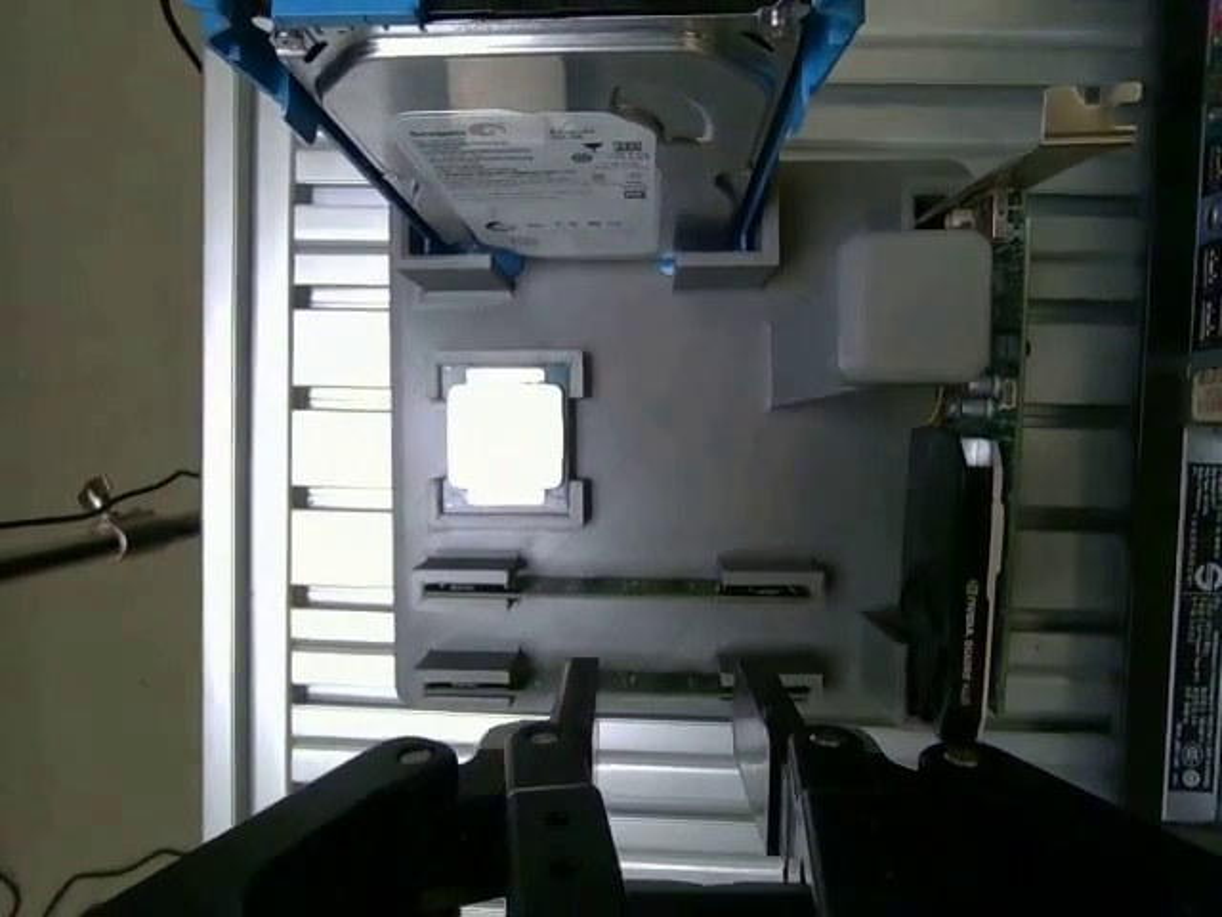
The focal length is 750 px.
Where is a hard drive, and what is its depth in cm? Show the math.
Position in the image: (617, 128)
Edges: (298, 128), (795, 128)
Apparent size = 795 - 298 = 497 px
Actual size ≈ 10.8 cm
Depth = focal length · actual size / apparent size = 750 · 10.8 / 497 = 16.3 cm
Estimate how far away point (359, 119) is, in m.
0.16
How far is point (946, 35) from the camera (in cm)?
28.1
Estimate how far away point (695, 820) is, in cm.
29.8
